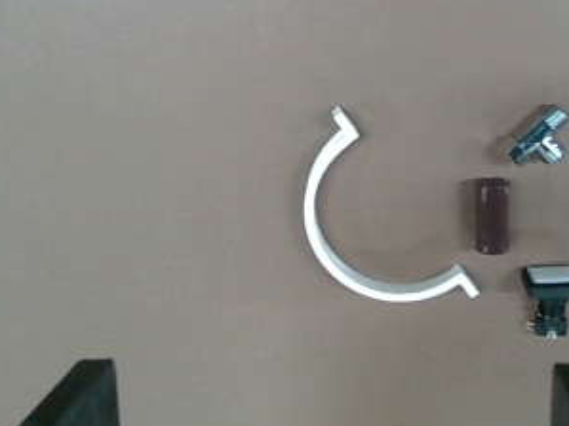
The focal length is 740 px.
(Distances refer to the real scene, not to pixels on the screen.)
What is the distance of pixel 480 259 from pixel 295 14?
0.875ft

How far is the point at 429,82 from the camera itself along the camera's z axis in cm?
60.5

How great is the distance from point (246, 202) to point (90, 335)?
0.613 ft

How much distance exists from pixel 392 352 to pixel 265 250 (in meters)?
0.149

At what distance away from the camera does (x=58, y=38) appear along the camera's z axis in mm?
624

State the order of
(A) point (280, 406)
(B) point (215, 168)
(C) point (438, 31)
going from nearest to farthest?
(C) point (438, 31) < (B) point (215, 168) < (A) point (280, 406)

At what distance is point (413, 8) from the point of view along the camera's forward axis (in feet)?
1.932

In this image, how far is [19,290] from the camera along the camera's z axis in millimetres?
691

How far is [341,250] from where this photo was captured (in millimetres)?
654

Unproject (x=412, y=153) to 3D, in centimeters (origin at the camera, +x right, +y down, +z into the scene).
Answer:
(11.0, -5.1, 62.4)

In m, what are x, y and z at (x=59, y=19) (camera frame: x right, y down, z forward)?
(-0.183, -0.160, 0.619)

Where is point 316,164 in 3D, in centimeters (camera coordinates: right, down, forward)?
(2.8, -4.1, 61.7)

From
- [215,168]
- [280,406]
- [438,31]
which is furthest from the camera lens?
[280,406]

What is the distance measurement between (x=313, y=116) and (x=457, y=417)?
0.309 metres

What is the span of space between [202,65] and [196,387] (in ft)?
0.953

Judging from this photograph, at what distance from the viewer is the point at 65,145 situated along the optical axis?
65.0 cm

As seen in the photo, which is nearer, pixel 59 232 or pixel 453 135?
pixel 453 135

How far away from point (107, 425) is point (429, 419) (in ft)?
1.892

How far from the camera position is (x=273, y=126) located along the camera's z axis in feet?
2.061

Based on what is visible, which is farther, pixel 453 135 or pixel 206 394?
pixel 206 394

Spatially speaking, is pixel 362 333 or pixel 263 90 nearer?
pixel 263 90

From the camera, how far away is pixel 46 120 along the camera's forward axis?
64.5 cm

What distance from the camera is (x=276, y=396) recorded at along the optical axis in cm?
69.8
